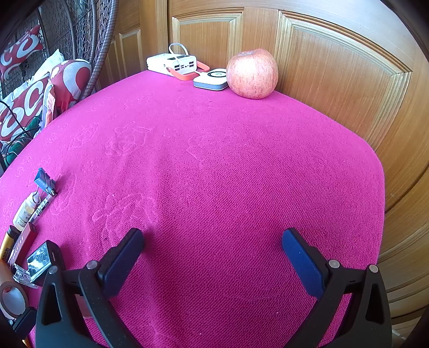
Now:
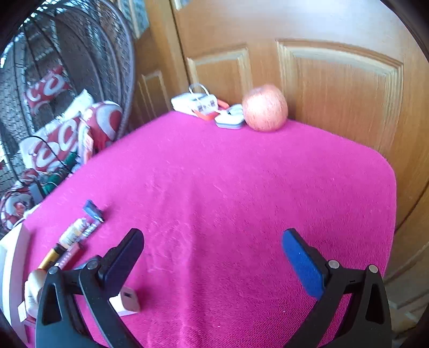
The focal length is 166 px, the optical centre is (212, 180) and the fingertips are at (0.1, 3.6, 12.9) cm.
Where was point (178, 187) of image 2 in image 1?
[143, 150]
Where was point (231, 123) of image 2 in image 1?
[212, 84]
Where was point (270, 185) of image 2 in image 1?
[255, 155]
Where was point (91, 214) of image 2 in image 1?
[42, 186]
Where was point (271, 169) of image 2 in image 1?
[256, 137]
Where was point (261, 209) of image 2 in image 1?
[246, 184]
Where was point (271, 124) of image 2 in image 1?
[259, 91]
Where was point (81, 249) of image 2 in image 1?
[33, 230]
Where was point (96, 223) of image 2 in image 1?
[47, 197]
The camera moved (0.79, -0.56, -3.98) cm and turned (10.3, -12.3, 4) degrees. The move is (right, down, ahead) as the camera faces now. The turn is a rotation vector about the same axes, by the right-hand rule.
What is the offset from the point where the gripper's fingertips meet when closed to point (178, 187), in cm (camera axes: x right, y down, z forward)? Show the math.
In image 1: (143, 150)
Lens distortion: small
With the camera's turn undone = (143, 150) rotated by (-10.3, 12.3, -4) degrees = (182, 184)
Disparity in x = 182 - 178 = 4 px, too small to triangulate
Estimated depth ~ 22.3 cm
Right of the camera = (x - centre x) * depth / focal length = (178 - 212) * 22.3 / 166 = -4.6 cm
Down from the camera = (y - centre y) * depth / focal length = (187 - 180) * 22.3 / 166 = 0.9 cm
Offset = (right, down, depth) - fingertips = (-4.6, 0.9, 22.3) - (0.1, 3.6, 12.9) = (-4.7, -2.7, 9.4) cm
Between the fingers? no
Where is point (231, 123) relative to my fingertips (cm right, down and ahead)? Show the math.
In image 1: (212, 84)
Lens distortion: too large to triangulate
Estimated depth ~ 30.4 cm
Right of the camera ~ 3.7 cm
Down from the camera ~ -11.0 cm
Offset = (right, down, depth) - fingertips = (3.7, -11.0, 30.4) - (0.1, 3.6, 12.9) = (3.6, -14.6, 17.5) cm
Between the fingers? no
